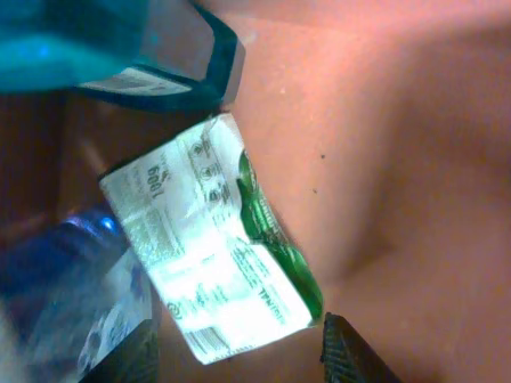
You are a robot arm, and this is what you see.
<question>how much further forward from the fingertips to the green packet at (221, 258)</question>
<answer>Approx. 40 millimeters.</answer>
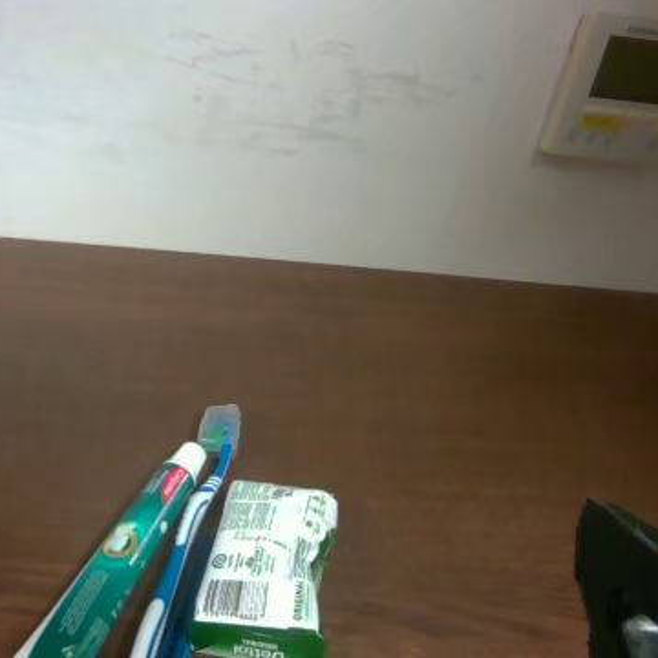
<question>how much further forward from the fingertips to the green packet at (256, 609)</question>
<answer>Approx. 96 millimeters.</answer>
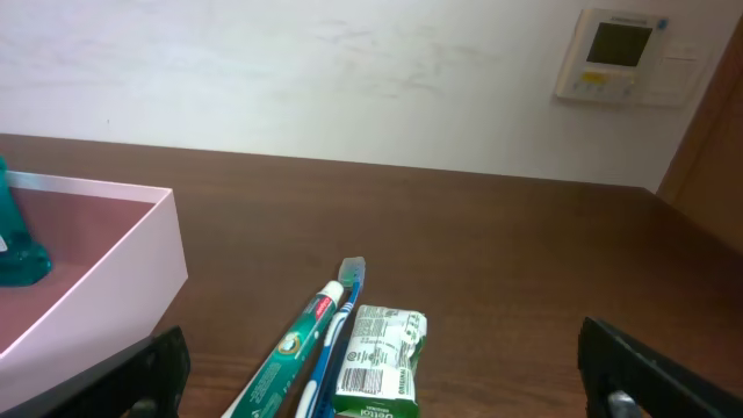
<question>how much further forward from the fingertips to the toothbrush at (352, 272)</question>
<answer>Approx. 230 millimeters.</answer>
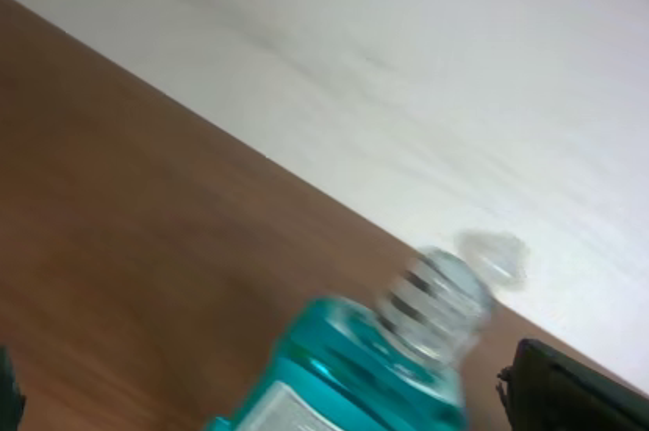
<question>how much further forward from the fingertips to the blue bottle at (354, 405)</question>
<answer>Approx. 67 millimeters.</answer>
